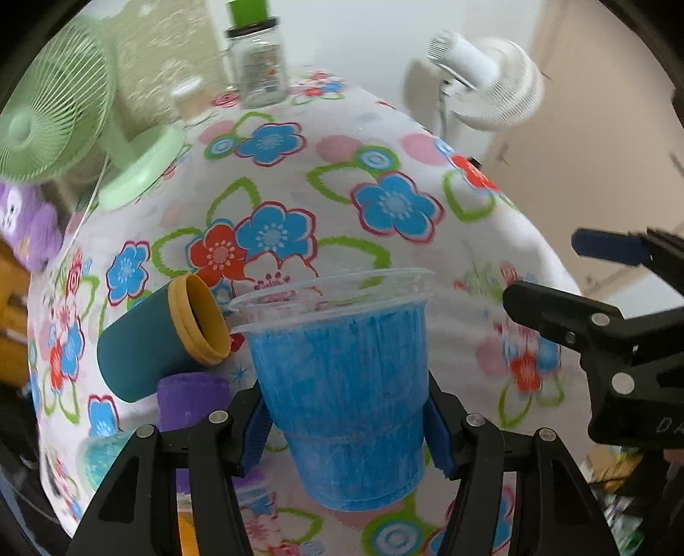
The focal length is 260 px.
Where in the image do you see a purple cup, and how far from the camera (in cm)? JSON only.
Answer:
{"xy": [188, 398], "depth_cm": 12.4}

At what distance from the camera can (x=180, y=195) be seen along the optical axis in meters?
0.24

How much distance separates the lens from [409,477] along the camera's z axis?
7.9 cm

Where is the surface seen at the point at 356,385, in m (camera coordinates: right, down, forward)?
(0.003, 0.024, 0.070)

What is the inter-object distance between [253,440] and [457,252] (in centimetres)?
20.5

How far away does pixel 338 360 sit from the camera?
6.9 centimetres

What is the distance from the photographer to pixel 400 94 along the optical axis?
558 mm

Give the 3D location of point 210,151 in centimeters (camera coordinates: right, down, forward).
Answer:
(-17.3, -18.9, 26.9)

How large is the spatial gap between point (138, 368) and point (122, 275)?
152 millimetres

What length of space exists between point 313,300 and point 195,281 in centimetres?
14.4

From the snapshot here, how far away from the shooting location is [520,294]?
88mm

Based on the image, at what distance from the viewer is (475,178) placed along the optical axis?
24.3cm

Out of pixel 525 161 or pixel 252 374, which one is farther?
pixel 525 161

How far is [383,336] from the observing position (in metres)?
0.07

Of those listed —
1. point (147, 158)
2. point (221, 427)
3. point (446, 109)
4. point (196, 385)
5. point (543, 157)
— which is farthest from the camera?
point (543, 157)

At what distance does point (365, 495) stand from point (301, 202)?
0.23 meters

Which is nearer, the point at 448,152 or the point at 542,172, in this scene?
the point at 448,152

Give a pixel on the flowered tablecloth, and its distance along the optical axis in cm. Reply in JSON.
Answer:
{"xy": [385, 141], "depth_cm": 26.1}

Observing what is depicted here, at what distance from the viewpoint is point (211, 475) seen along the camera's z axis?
4.9 cm
